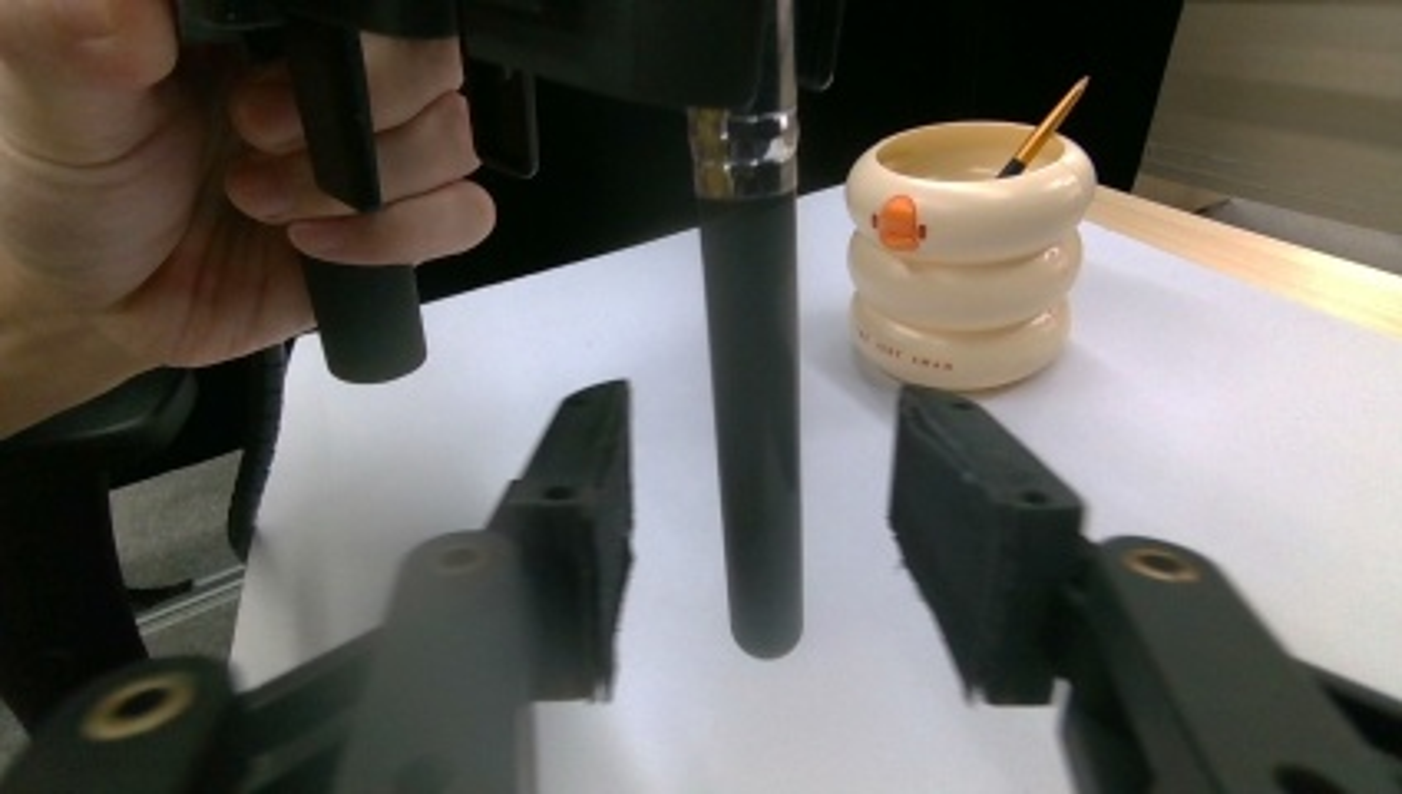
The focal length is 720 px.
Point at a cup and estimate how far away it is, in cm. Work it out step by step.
Pixel: (967, 236)
Opposite edges: (848, 256), (1079, 256)
Apparent span = 1079 − 848 = 231 px
True span ≈ 9.7 cm
Depth = focal length × true span ÷ apparent span = 720 × 9.7 ÷ 231 = 30.2 cm
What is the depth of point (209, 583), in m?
1.364
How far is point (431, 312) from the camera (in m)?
0.493
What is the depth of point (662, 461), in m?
0.323
